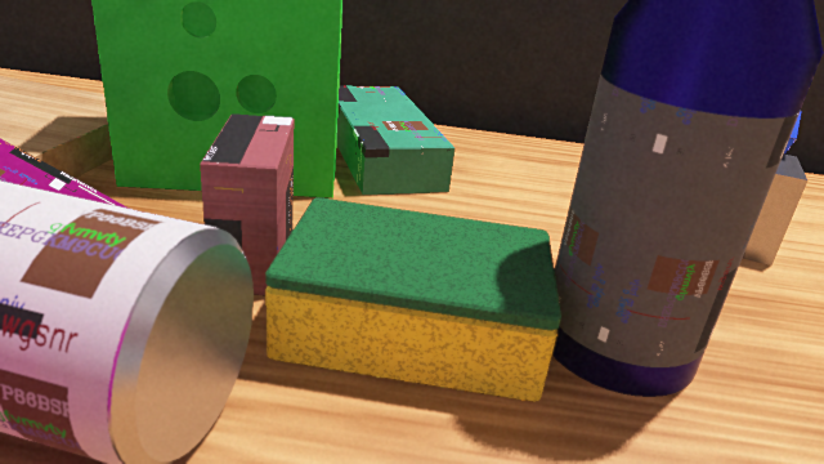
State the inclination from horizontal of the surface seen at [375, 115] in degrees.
0

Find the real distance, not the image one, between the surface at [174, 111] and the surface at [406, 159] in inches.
5

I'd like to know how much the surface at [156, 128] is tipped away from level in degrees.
90

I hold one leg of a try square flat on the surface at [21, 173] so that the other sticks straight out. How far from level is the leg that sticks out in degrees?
58

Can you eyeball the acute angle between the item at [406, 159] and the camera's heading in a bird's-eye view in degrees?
20

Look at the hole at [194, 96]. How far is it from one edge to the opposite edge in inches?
1

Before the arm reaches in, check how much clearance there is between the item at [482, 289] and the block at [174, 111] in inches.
3

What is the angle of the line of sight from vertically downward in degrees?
62

